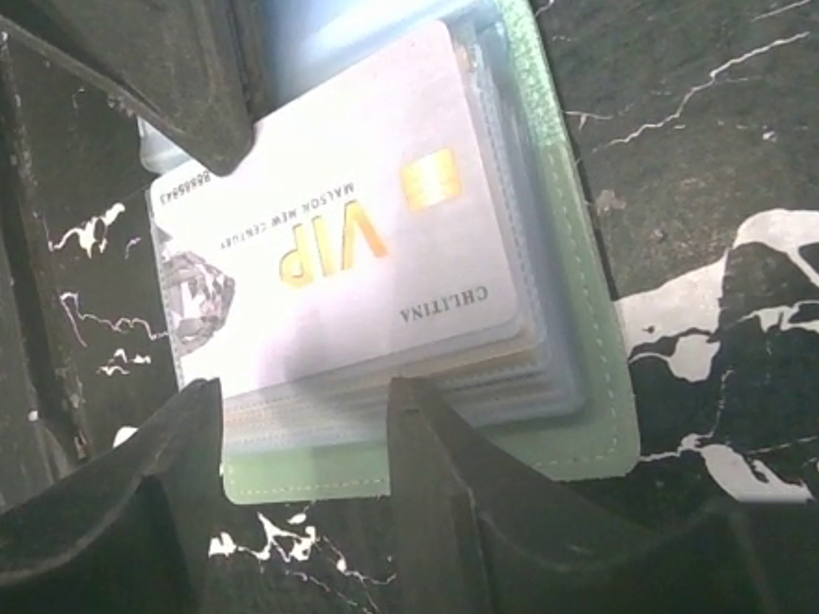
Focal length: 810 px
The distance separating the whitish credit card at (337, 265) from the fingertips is 27 mm.
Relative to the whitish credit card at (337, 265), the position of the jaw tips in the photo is lower.
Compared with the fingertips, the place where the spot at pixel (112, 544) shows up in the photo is lower.
